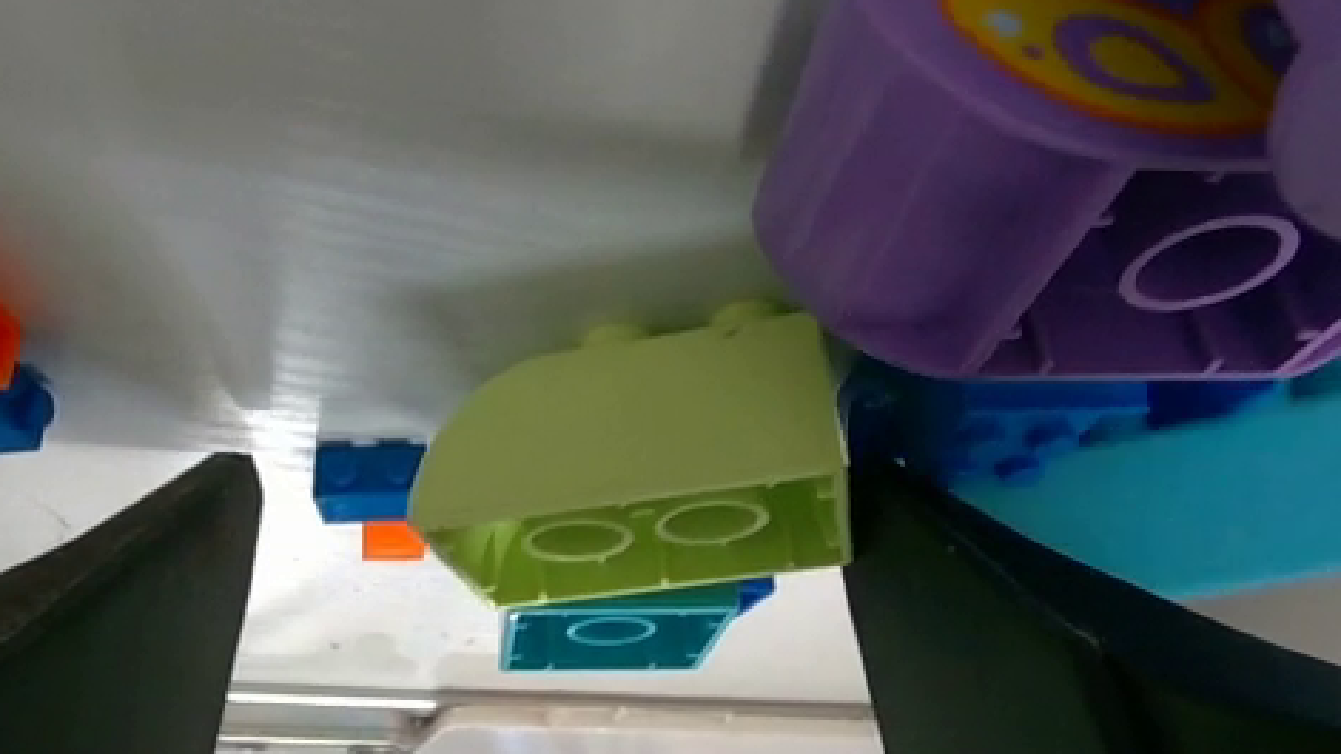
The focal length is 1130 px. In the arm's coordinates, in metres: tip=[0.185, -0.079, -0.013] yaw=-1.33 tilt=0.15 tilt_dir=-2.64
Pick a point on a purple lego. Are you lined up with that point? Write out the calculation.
Purple lego: at (1015, 186)
Going straight down, the gripper lands at: (543, 469)
Error right in the image ≈ 0.033 m
Error up in the image ≈ 0.075 m
Image right, in the arm's axes = (cos(yaw), sin(yaw)) = (cos(-1.33), sin(-1.33)) = (0.238, -0.971)
Image up, in the arm's axes = (-sin(yaw), cos(yaw)) = (0.971, 0.238)
Move = error right * image right + error up * image up = 0.033 * (0.238, -0.971) + 0.075 * (0.971, 0.238) = (0.081, -0.014) m
New position = tip + move = (0.185, -0.079) + (0.081, -0.014) = (0.266, -0.093) m
Distance to move = sqrt(0.081^2 + (-0.014)^2) = 0.082 m
Lined up (within 0.02 m)? 0.082 >= 0.02, so no
